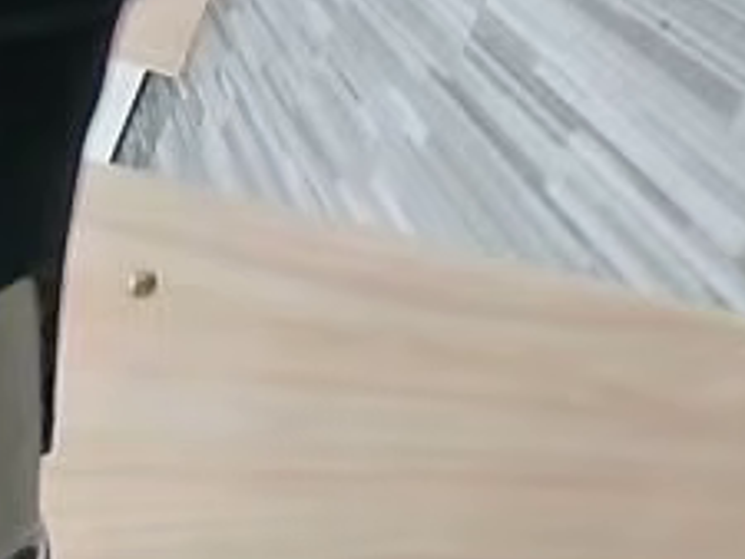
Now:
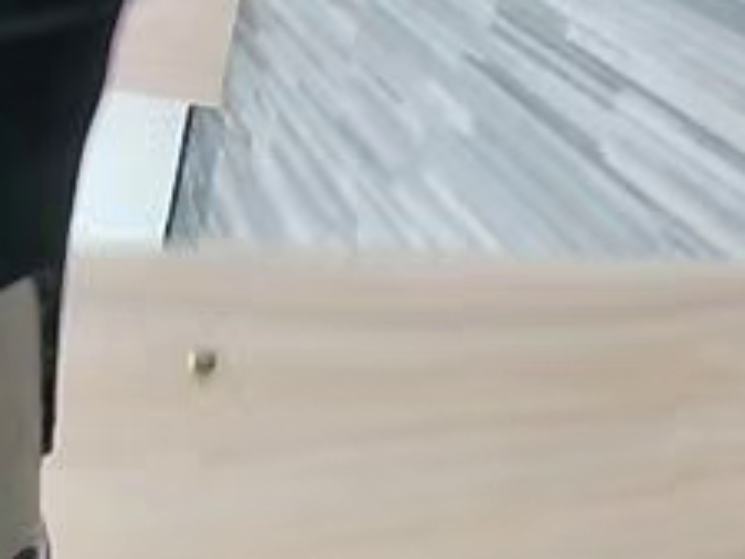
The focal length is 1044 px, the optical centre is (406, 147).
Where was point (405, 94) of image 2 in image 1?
[367, 103]
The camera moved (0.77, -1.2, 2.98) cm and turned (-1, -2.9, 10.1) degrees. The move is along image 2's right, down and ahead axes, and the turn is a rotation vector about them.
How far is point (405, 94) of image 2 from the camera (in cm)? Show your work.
In image 1: (367, 103)
Lens distortion: small
With the camera's turn undone = (367, 103) rotated by (1, 2.9, -10.1) degrees = (411, 88)
Shift in x = 411 - 405 = 6 px, too small to triangulate
Depth: about 169.8 cm
